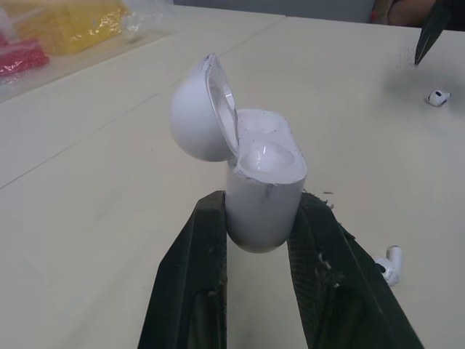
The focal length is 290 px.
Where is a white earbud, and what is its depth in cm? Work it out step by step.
Location: (438, 97)
Edge pixels: (431, 104), (444, 92)
Apparent size = sqrt((444 - 431)^2 + (104 - 92)^2) = 18 px
True size ≈ 1.9 cm
Distance from the camera = focal length * true size / apparent size = 290 * 1.9 / 18 = 30.6 cm
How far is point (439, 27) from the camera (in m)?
0.276
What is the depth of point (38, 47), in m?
0.413
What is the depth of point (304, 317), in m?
0.072
